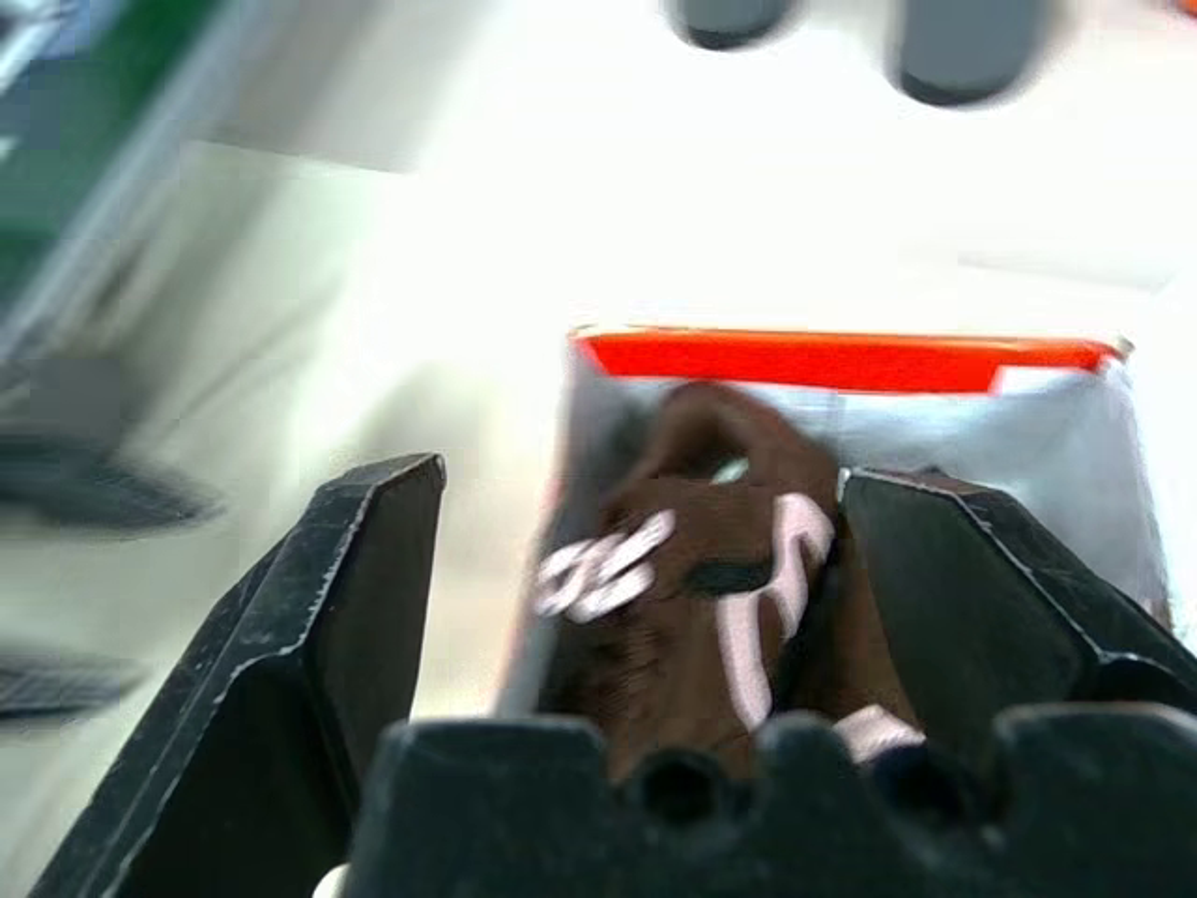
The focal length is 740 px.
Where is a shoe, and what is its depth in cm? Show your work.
Position in the image: (679, 607)
Edges: (567, 546), (796, 627)
Size in pixels = √((796 − 567)² + (627 − 546)²) = 243 px
Real size ≈ 6.0 cm
Distance = focal length × real size / size in pixels = 740 × 6.0 / 243 = 18.3 cm
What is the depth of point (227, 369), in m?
0.325
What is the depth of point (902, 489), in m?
0.089
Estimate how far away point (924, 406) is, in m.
0.201
